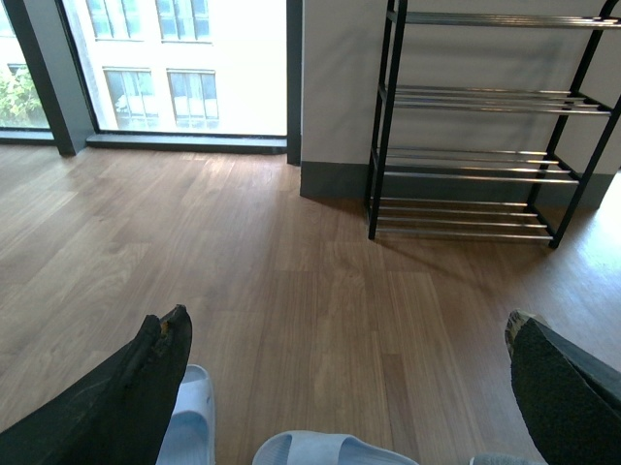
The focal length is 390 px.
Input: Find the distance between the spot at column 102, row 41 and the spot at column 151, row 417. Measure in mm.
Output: Roughly 1835 millimetres.
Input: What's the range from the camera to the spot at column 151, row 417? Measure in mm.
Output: Close to 80 millimetres.
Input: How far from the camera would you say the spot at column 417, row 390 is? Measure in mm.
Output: It's roughly 634 millimetres from the lens.
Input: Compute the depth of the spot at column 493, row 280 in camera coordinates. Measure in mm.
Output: Roughly 871 millimetres from the viewpoint.
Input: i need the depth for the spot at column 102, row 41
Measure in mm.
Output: That's 1519 millimetres.
